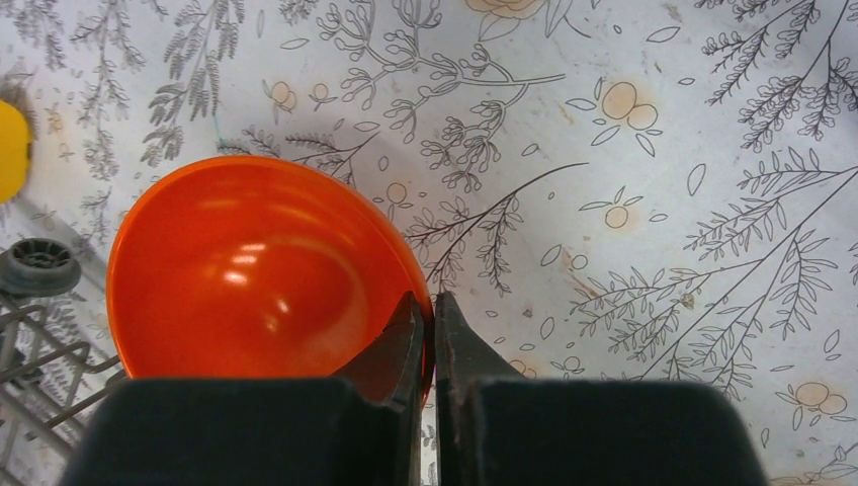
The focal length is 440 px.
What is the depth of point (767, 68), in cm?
14.1
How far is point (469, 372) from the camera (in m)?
0.08
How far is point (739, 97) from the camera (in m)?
0.14
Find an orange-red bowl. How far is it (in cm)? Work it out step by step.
Position in the image: (263, 268)
Edges: (108, 266), (419, 266)
Size in the image = 419 - 108 = 311 px
True size ~ 10.3 cm
Distance from the camera = focal length * true size / size in the image = 440 * 10.3 / 311 = 14.6 cm
